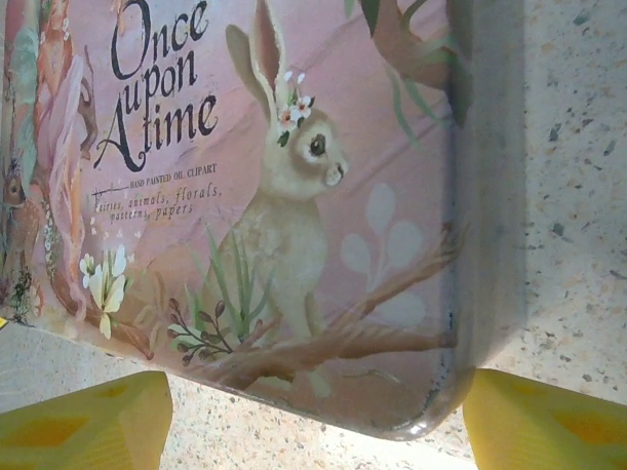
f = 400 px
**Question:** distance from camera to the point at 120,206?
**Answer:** Maybe 14 cm.

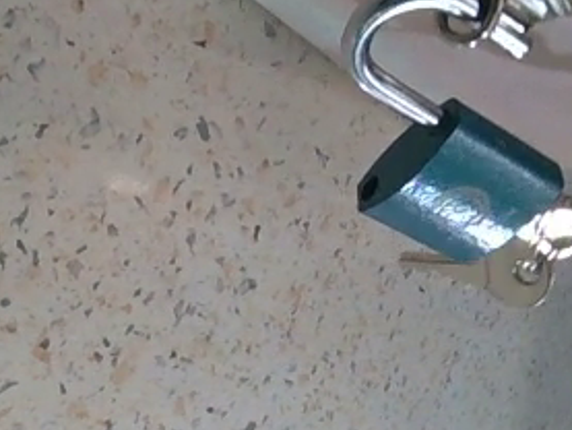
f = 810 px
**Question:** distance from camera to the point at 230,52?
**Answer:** Maybe 16 cm.

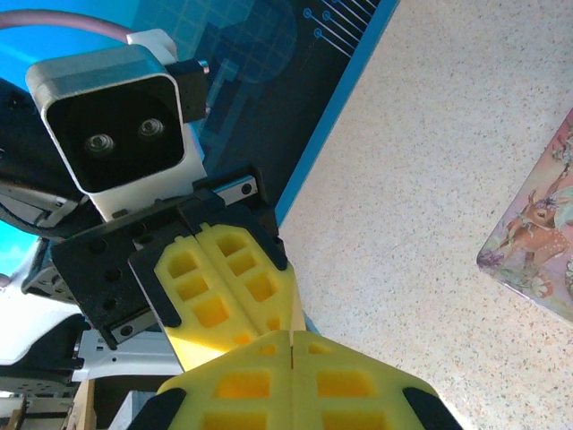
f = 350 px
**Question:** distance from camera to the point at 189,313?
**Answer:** Maybe 12 cm.

